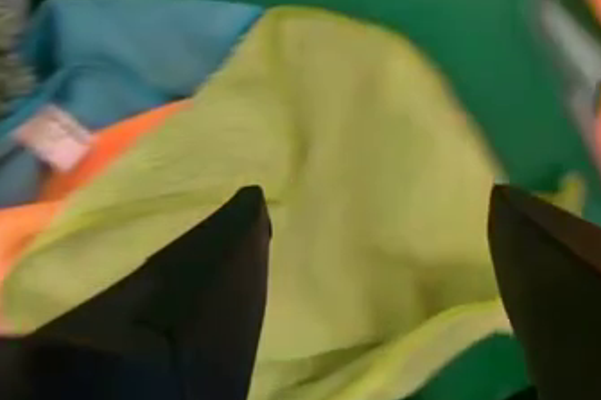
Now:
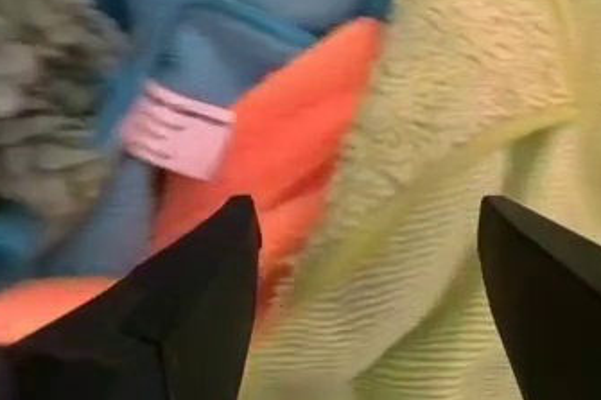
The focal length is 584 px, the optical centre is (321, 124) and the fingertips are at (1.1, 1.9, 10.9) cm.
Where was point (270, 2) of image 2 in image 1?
[141, 73]
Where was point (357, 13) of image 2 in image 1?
[188, 93]
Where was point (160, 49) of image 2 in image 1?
[59, 89]
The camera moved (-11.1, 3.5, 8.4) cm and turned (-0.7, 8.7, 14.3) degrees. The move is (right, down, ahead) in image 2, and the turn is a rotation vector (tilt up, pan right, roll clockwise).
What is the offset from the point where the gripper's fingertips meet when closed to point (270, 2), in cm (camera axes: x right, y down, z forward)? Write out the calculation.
Match in image 1: (141, 73)
Lens distortion: small
Without the rotation = (141, 73) rotated by (0.7, -8.7, -14.3) degrees = (30, 123)
Parallax in x = 30 − 270 = -240 px
Pixels from centre = 30 − 321 = -291 px
Depth = (focal length × move right − pixels from centre × move ahead) / parallax = (584 × (-11.1) − (-291) × 8.4) / (-240) = (-6482.4 − (-2444.4)) / (-240) = -4038 / (-240) = 16.8 cm
Right of the camera = (x − centre x) × depth / focal length = (270 − 321) × 16.8 / 584 = -1.5 cm
Down from the camera = (y − centre y) × depth / focal length = (2 − 124) × 16.8 / 584 = -3.5 cm
Offset = (right, down, depth) − fingertips = (-1.5, -3.5, 16.8) − (1.1, 1.9, 10.9) = (-2.6, -5.4, 5.9) cm
Between the fingers? no
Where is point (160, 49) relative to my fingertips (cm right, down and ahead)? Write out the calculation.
Match in image 1: (59, 89)
Lens distortion: small
Without the rotation = (59, 89) rotated by (0.7, -8.7, -14.3) degrees = (-57, 162)
Parallax in x = -57 − 160 = -217 px
Pixels from centre = -57 − 321 = -378 px
Depth = (focal length × move right − pixels from centre × move ahead) / parallax = (584 × (-11.1) − (-378) × 8.4) / (-217) = (-6482.4 − (-3175.2)) / (-217) = -3307.2 / (-217) = 15.2 cm
Right of the camera = (x − centre x) × depth / focal length = (160 − 321) × 15.2 / 584 = -4.2 cm
Down from the camera = (y − centre y) × depth / focal length = (49 − 124) × 15.2 / 584 = -2.0 cm
Offset = (right, down, depth) − fingertips = (-4.2, -2.0, 15.2) − (1.1, 1.9, 10.9) = (-5.3, -3.9, 4.3) cm
Between the fingers? no
